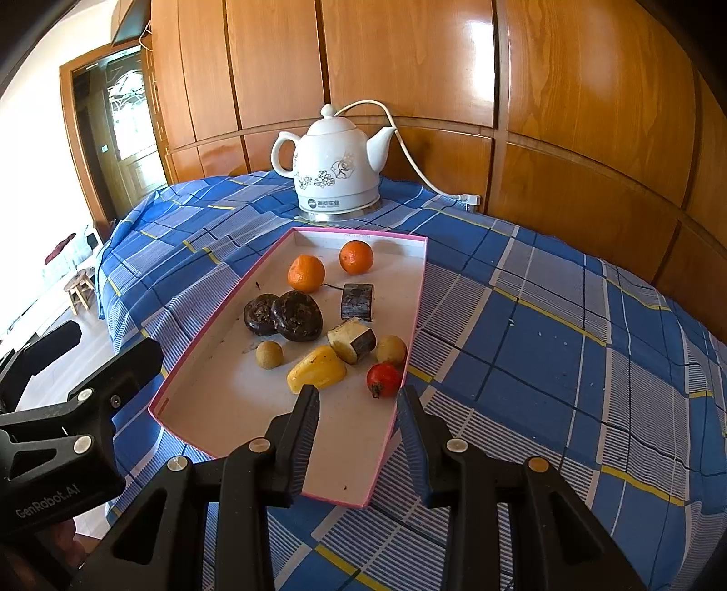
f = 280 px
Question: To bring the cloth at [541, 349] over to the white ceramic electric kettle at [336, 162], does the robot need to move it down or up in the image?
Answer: up

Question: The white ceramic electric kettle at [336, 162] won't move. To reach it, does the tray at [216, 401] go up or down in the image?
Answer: up

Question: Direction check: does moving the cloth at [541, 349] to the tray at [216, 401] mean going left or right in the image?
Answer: left

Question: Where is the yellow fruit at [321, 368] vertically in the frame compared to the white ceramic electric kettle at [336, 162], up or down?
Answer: down

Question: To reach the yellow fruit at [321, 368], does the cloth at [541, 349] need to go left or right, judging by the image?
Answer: left

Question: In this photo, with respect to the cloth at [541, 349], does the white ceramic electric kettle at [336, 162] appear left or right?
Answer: left

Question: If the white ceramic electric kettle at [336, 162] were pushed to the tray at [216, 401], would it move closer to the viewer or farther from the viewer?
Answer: closer

